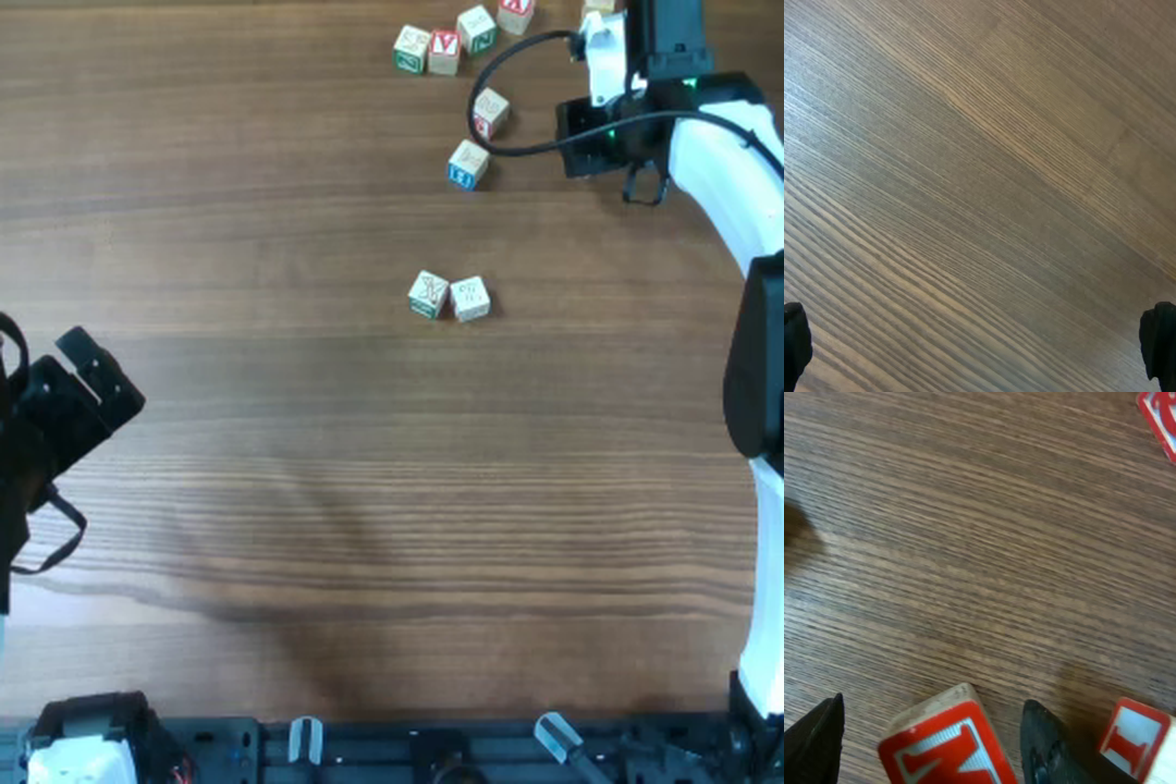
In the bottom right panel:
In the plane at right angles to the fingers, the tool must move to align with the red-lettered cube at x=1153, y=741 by 0.06 m right and 0.00 m down.
